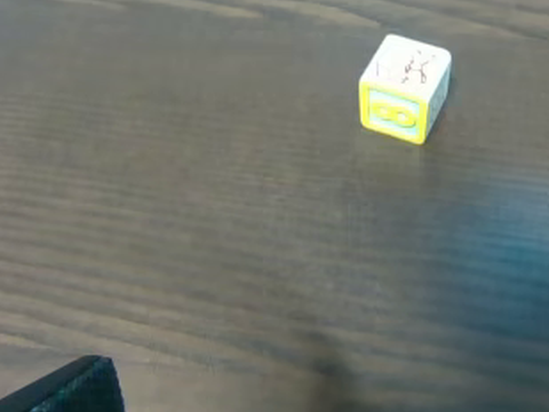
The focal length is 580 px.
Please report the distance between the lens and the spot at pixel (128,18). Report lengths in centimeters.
31.9 centimeters
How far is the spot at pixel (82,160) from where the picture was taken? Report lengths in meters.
0.270 meters
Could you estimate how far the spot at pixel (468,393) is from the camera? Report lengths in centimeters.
18.8 centimeters
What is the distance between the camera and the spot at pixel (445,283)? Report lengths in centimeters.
21.0 centimeters
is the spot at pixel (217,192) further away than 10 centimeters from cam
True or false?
true
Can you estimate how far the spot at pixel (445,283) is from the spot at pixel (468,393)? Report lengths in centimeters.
4.1 centimeters
